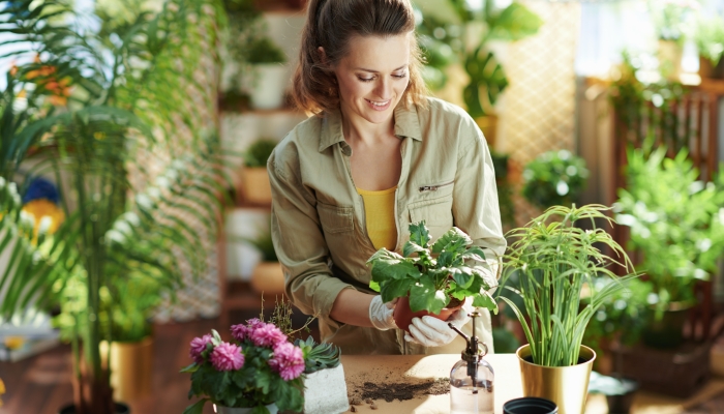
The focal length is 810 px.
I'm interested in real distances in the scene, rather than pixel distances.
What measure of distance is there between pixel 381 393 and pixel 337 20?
0.71m

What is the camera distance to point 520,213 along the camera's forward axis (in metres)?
4.47

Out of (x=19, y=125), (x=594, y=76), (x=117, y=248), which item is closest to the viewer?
(x=19, y=125)

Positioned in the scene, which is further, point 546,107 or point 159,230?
point 546,107

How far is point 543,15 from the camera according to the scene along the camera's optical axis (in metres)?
4.29

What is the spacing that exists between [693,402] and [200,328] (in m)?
2.54

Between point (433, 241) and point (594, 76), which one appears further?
point (594, 76)

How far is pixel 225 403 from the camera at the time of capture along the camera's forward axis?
3.74 feet

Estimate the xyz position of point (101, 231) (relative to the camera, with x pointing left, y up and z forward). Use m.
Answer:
(0.86, -0.08, 2.69)

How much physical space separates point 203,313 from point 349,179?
318 centimetres

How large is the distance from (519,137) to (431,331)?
318 centimetres

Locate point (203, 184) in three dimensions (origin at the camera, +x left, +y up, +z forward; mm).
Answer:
(796, 112, 4062)

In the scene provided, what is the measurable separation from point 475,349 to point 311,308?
0.55 metres

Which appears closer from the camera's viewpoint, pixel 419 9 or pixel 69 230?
pixel 69 230

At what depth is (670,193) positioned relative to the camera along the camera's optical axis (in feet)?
10.7

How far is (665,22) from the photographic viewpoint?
3.66m

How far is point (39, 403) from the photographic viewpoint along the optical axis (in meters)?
3.52

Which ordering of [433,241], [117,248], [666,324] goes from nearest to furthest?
[433,241], [117,248], [666,324]

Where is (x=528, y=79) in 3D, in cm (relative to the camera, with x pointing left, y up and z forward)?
(-89, 69, 435)

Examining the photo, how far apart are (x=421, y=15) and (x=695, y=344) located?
1.92 meters

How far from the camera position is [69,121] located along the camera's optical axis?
2293 mm

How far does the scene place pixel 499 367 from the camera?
1507 millimetres

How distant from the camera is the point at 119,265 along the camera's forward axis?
106 inches
